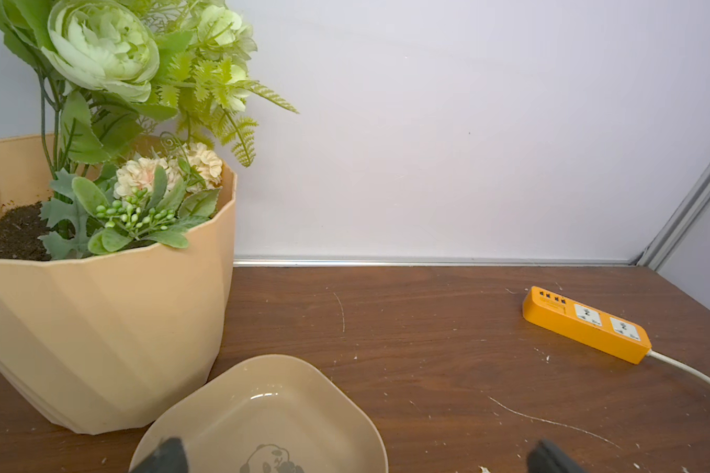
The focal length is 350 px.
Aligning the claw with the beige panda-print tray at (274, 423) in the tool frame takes 2.4in to the left and 6.1in down.
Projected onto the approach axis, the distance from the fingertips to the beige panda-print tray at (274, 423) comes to 5.1in.
